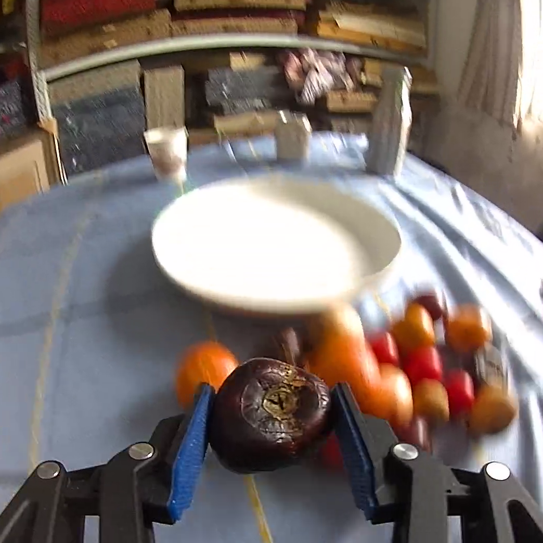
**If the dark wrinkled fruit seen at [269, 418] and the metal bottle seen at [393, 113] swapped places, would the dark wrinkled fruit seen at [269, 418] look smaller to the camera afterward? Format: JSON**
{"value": "yes"}

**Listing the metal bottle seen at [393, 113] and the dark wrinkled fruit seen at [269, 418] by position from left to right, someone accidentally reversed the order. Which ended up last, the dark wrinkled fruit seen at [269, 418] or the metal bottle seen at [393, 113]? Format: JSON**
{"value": "the dark wrinkled fruit"}

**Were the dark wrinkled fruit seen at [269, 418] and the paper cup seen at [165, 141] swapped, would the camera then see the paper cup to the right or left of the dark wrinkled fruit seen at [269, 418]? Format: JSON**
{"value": "right"}

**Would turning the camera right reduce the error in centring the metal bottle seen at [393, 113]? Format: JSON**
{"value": "yes"}

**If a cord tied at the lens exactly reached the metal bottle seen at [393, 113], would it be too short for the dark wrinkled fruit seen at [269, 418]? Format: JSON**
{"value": "no"}

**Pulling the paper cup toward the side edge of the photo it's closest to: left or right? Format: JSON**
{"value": "left"}

